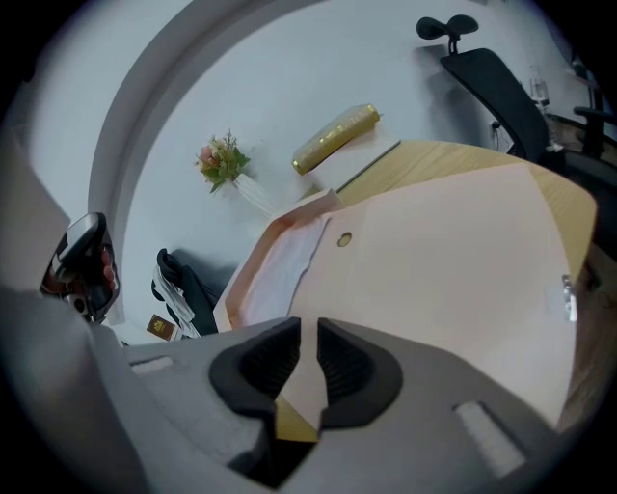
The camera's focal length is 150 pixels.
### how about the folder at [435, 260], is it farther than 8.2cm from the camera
Yes.

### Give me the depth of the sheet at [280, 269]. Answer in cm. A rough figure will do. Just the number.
32

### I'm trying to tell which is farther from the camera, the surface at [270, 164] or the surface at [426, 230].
surface at [270, 164]

